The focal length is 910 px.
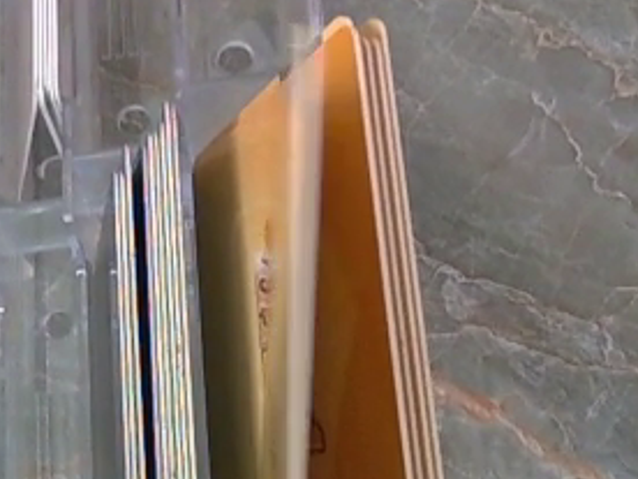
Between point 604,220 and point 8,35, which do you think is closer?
point 604,220

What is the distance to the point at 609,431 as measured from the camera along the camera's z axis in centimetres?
21.0

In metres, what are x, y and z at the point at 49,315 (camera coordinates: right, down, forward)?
(-0.068, 0.019, 0.225)

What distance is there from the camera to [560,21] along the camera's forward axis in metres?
0.24

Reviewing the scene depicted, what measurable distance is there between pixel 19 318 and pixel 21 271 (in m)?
0.01

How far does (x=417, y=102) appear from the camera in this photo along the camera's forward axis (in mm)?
235

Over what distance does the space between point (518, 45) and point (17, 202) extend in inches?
5.41

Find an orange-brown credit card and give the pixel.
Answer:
[278, 295]

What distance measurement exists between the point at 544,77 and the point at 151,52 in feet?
0.34

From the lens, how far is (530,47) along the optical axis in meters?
0.24

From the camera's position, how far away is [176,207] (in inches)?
4.70

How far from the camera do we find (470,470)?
21.0cm

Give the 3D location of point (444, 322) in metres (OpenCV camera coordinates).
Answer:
(0.030, 0.020, 0.219)

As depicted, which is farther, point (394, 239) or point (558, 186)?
point (558, 186)

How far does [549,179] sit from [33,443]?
0.468 ft

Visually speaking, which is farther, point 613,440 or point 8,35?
point 8,35

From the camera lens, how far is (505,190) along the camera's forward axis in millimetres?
227

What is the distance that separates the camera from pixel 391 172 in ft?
0.34
